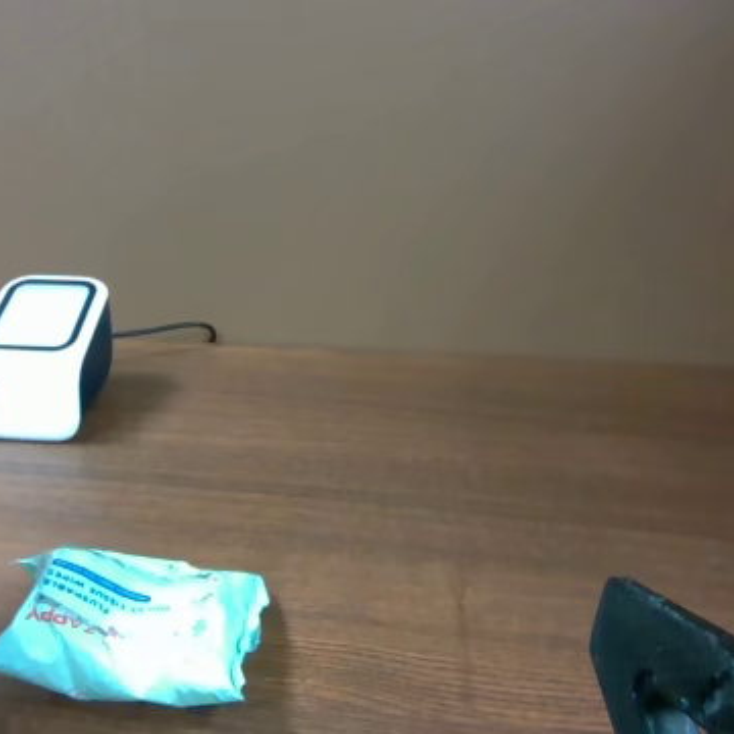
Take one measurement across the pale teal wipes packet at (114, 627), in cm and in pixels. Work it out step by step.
True size ≈ 10.4 cm
Endpoints: (17, 614), (255, 647)
Size in the image = √((255 − 17)² + (647 − 614)²) = 240 px
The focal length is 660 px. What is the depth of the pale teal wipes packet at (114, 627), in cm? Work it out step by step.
Depth = focal length × true size / size in the image = 660 × 10.4 / 240 = 28.6 cm
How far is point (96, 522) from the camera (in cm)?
39.8
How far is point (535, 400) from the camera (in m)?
0.540
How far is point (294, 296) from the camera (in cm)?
61.7
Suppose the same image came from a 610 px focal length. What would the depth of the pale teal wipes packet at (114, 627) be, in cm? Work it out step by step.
Depth = focal length × true size / size in the image = 610 × 10.4 / 240 = 26.4 cm
